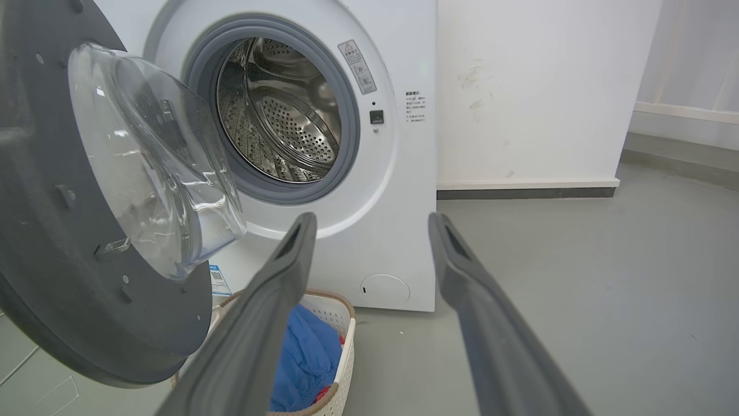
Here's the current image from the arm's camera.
- The spot at x=546, y=319 is how far from the camera in centimetres?
- Roughly 63.7 cm.
- is the spot at x=472, y=212 behind the spot at x=383, y=222 depth-wise
Reply YES or NO.
- YES
- How far into the scene is the spot at x=467, y=179, counting from the camera in centimetres?
- It's about 109.8 cm away.
- Estimate the distance from the camera to the spot at x=232, y=319. (in centimetres)
- The camera is 6.9 cm from the spot at x=232, y=319.
- Distance of the spot at x=519, y=248 from the lens in centimetres?
- I'd say 85.5 cm.
